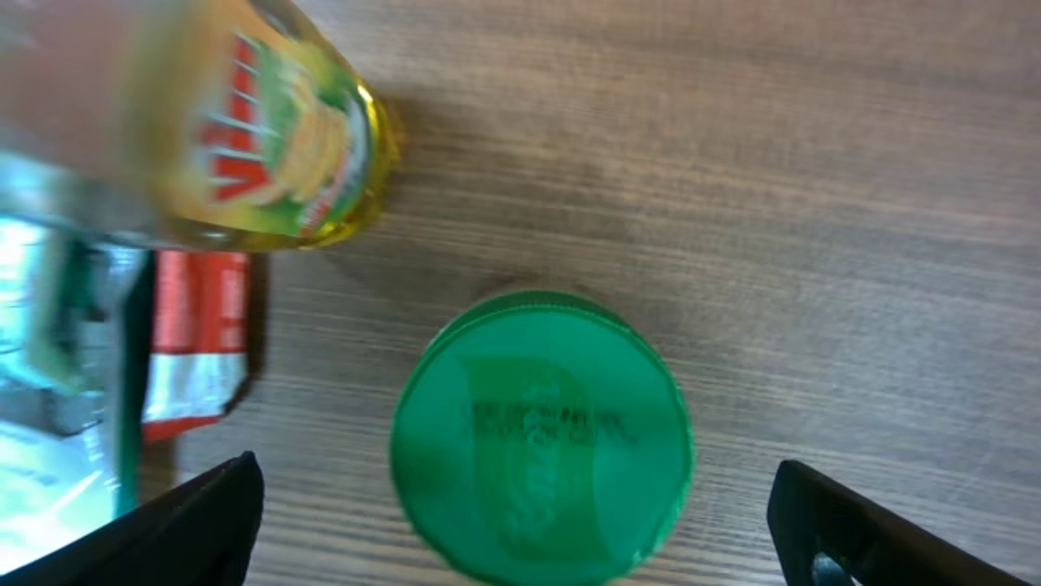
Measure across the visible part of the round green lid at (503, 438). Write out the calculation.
True size ≈ 6.4 cm
Endpoints: (392, 438), (692, 438)
Size in the image = 692 − 392 = 300 px
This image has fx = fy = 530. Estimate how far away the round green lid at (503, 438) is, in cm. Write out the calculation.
Distance = focal length × true size / size in the image = 530 × 6.4 / 300 = 11.3 cm
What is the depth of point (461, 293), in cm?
19.5
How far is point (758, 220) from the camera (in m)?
0.190
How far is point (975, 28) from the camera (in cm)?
18.3
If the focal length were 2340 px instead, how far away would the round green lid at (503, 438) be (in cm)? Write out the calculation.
Distance = focal length × true size / size in the image = 2340 × 6.4 / 300 = 49.9 cm
